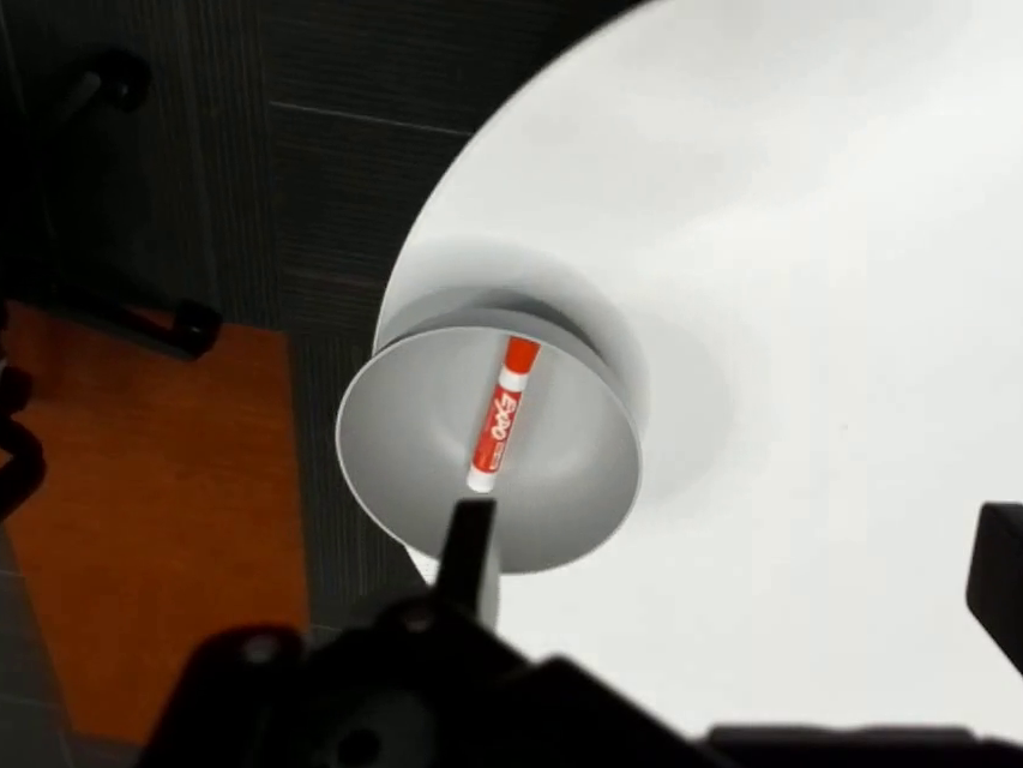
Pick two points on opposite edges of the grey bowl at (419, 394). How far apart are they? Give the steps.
Actual size ≈ 17.0 cm
Opposite edges: (342, 402), (640, 472)
Apparent size = √((640 - 342)² + (472 - 402)²) = 306 px
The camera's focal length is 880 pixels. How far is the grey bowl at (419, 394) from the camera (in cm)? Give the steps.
Depth = focal length × actual size / apparent size = 880 × 17.0 / 306 = 48.9 cm
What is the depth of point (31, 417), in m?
1.522
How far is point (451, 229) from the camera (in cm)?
46.4
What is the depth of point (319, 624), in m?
1.732
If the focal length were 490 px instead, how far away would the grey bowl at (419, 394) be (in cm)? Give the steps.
Depth = focal length × actual size / apparent size = 490 × 17.0 / 306 = 27.2 cm
